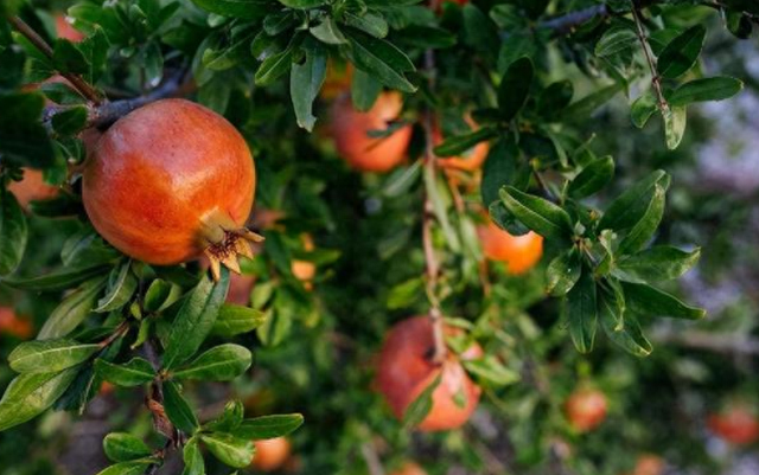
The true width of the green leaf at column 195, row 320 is 1.8 cm.
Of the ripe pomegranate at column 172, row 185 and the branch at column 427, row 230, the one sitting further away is the branch.
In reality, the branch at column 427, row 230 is 0.5 cm wide.
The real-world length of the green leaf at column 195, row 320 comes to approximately 5.7 cm.
